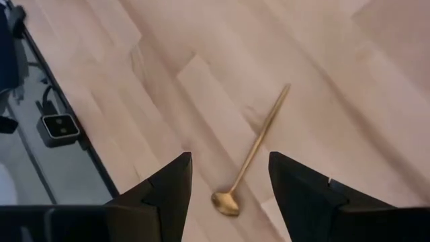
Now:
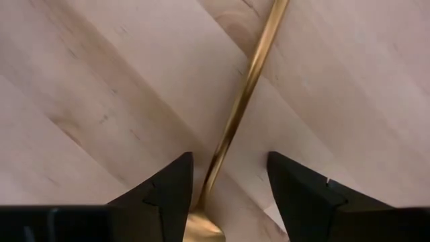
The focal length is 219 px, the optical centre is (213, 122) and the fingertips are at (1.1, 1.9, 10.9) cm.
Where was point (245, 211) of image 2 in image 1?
[251, 203]
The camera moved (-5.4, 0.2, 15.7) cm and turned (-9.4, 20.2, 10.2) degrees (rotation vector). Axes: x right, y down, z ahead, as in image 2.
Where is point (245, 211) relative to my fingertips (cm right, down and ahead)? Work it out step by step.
In image 1: (251, 203)
Lens distortion: small
Without the rotation = (251, 203) rotated by (9.4, -20.2, -10.2) degrees = (183, 163)
Shift in x = 183 - 245 = -62 px
Pixels from centre = 183 - 213 = -30 px
Depth = (focal length * move right - pixels from centre * move ahead) / shift = (219 * (-5.4) - (-30) * 15.7) / (-62) = (-1182.6 - (-471)) / (-62) = -711.6 / (-62) = 11.5 cm
Right of the camera = (x - centre x) * depth / focal length = (245 - 213) * 11.5 / 219 = 1.7 cm
Down from the camera = (y - centre y) * depth / focal length = (211 - 122) * 11.5 / 219 = 4.7 cm
Offset = (right, down, depth) - fingertips = (1.7, 4.7, 11.5) - (1.1, 1.9, 10.9) = (0.6, 2.8, 0.6) cm
Between the fingers? no
